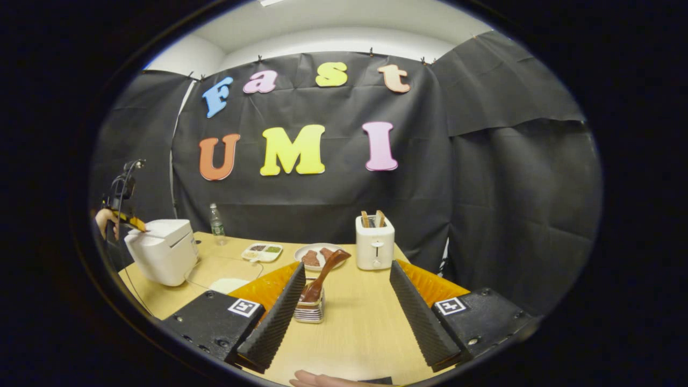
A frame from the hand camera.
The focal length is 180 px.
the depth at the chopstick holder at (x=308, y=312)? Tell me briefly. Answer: The depth is 287 millimeters.
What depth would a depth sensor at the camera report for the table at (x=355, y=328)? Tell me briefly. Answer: About 271 millimeters from the camera.
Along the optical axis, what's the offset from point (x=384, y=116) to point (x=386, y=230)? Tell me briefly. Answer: I'd say -315 millimeters.
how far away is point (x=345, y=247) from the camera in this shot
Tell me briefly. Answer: 704 millimeters.
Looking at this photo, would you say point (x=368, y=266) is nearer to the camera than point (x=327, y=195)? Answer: yes
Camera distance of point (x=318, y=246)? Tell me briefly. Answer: Depth: 687 millimeters.
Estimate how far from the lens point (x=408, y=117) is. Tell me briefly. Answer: Around 831 millimeters.
